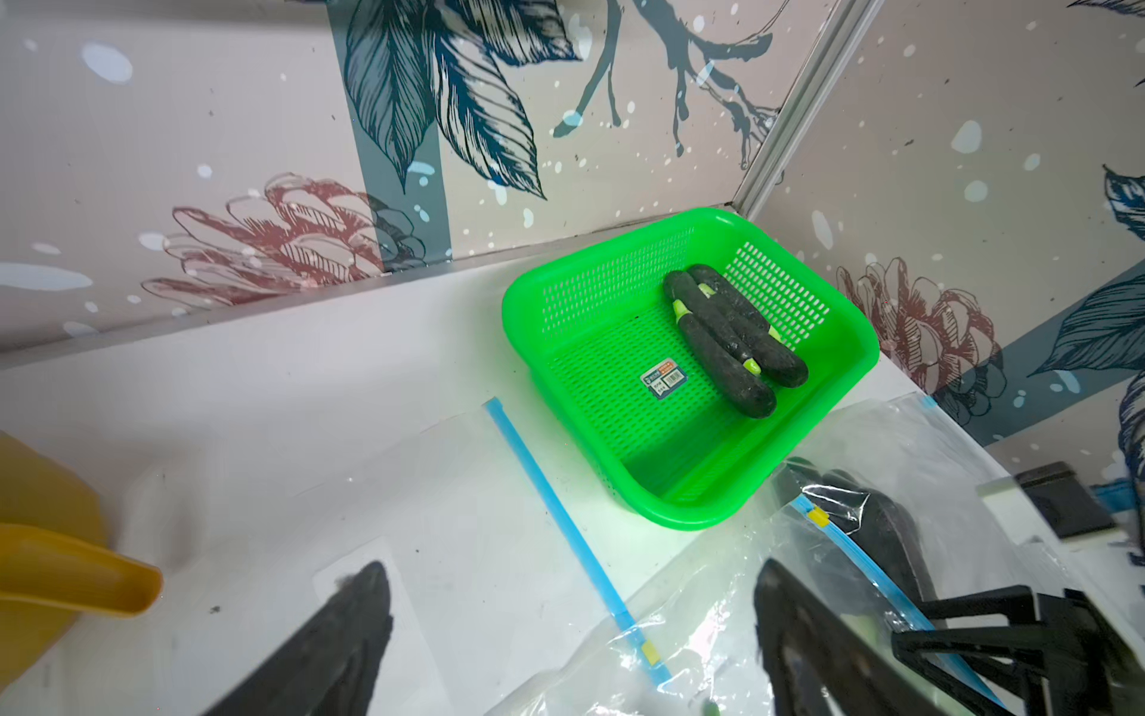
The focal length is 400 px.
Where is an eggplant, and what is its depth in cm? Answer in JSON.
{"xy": [753, 398], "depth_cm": 43.5}
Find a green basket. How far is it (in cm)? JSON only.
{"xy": [681, 458], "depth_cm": 41.5}
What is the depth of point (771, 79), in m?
0.610
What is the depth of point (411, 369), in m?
0.420
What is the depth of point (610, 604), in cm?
32.8
